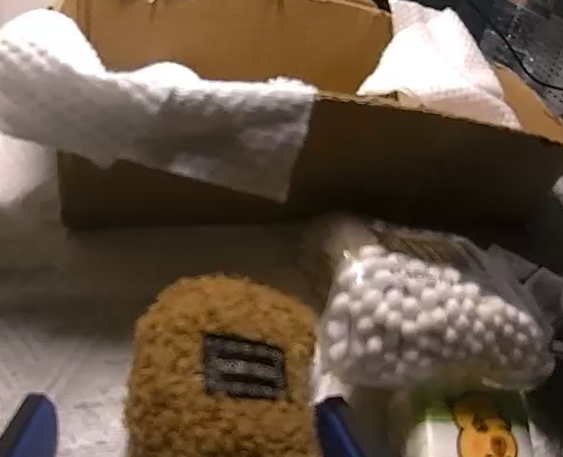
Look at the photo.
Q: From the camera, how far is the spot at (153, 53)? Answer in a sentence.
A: The depth of the spot at (153, 53) is 8.9 inches.
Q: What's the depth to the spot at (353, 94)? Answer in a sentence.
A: In this image, the depth of the spot at (353, 94) is roughly 11.2 inches.
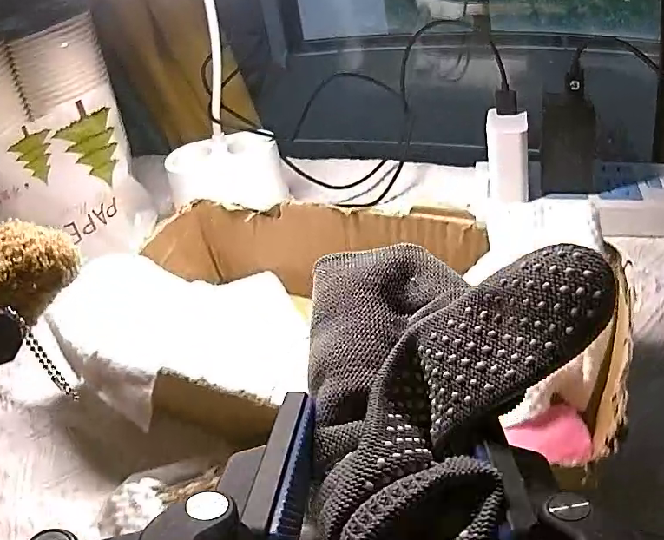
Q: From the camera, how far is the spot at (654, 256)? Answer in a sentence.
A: The depth of the spot at (654, 256) is 12.4 inches.
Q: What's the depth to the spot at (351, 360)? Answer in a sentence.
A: In this image, the depth of the spot at (351, 360) is roughly 4.7 inches.
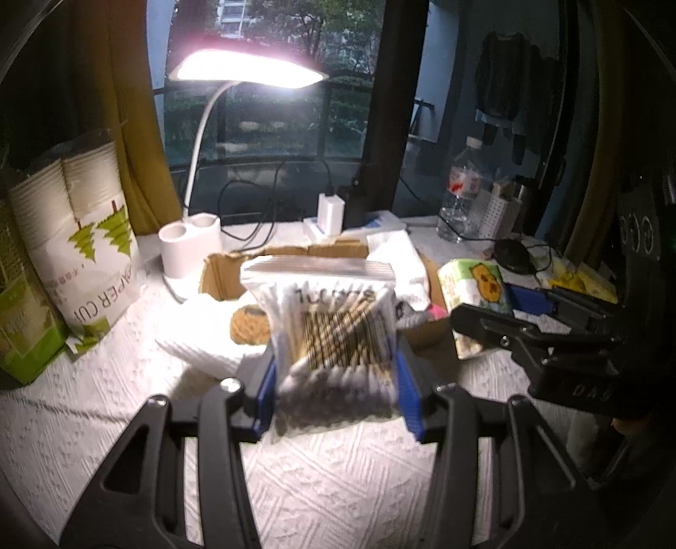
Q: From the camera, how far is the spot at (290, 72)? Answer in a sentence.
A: The depth of the spot at (290, 72) is 6.9 inches.
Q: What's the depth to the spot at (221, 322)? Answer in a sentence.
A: In this image, the depth of the spot at (221, 322) is roughly 8.0 inches.
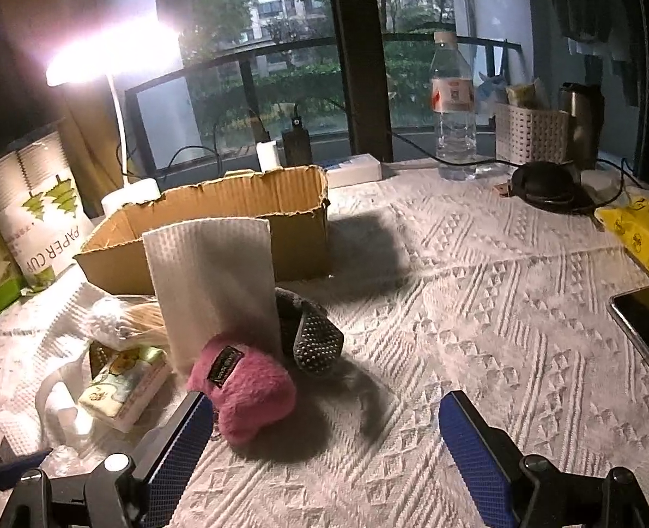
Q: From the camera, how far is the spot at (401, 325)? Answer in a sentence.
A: The depth of the spot at (401, 325) is 9.0 inches.
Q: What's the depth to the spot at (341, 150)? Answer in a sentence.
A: In this image, the depth of the spot at (341, 150) is roughly 25.6 inches.
